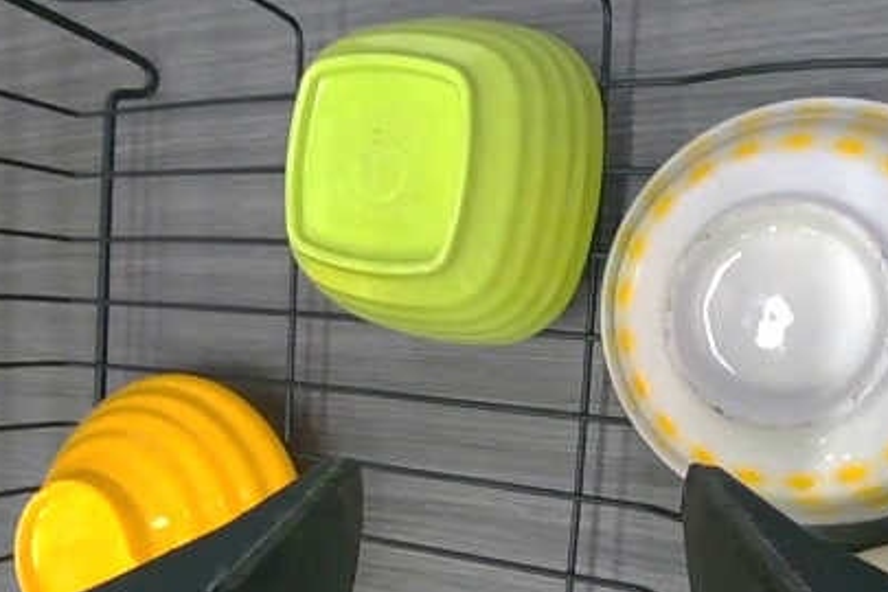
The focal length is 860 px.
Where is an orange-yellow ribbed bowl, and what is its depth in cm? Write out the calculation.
Position in the image: (172, 457)
Endpoints: (15, 532), (258, 415)
Apparent size = √((258 − 15)² + (532 − 415)²) = 270 px
Actual size ≈ 9.2 cm
Distance from the camera = focal length × actual size ÷ apparent size = 860 × 9.2 ÷ 270 = 29.3 cm
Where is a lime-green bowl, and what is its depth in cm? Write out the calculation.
Position in the image: (446, 152)
Endpoints: (290, 155), (594, 198)
Apparent size = √((594 − 290)² + (198 − 155)²) = 307 px
Actual size ≈ 9.0 cm
Distance from the camera = focal length × actual size ÷ apparent size = 860 × 9.0 ÷ 307 = 25.2 cm
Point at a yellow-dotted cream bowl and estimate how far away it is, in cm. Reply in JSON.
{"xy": [825, 316], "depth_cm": 19.2}
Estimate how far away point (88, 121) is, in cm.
38.4
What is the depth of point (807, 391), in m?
0.194
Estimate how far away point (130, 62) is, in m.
0.373
